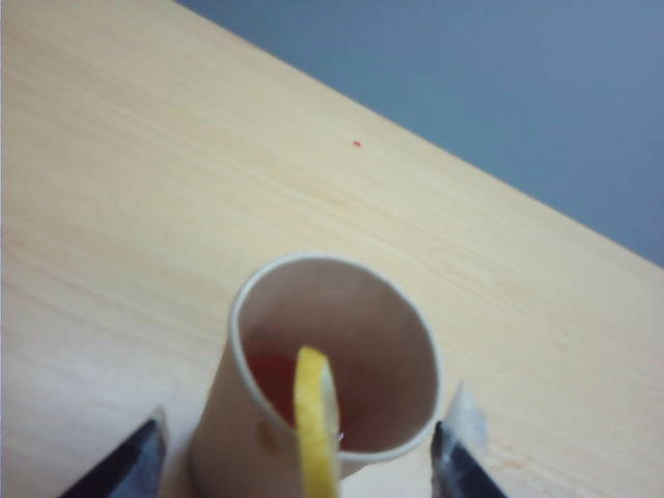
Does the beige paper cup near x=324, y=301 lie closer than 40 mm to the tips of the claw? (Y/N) N
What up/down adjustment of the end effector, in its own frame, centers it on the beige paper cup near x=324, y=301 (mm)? 27 mm down
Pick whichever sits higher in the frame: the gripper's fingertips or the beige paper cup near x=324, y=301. the beige paper cup near x=324, y=301
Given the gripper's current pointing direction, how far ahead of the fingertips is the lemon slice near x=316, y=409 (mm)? 10 mm
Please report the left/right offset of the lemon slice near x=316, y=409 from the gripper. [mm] 4 mm right
